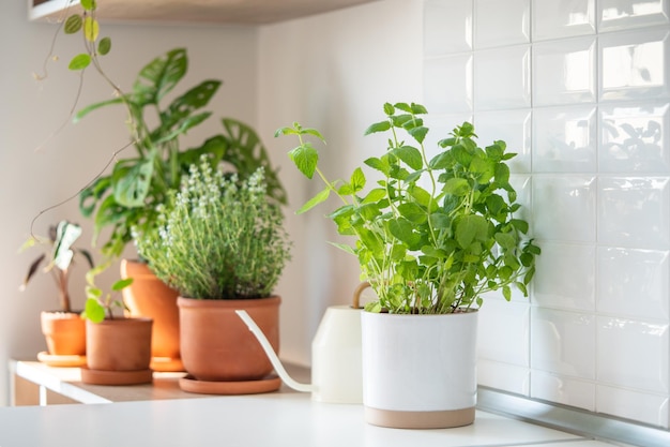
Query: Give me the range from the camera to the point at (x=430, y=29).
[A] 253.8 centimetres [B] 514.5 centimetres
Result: A
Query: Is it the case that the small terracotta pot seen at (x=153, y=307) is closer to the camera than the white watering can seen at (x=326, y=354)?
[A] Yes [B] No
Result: B
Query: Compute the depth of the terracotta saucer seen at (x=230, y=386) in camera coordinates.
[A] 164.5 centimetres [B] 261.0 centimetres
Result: B
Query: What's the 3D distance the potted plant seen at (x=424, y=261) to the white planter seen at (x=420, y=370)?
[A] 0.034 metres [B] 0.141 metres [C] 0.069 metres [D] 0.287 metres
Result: B
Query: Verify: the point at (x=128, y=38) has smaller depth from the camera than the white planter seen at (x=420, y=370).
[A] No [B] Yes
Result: A
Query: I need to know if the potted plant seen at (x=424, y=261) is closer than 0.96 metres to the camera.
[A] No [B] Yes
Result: A
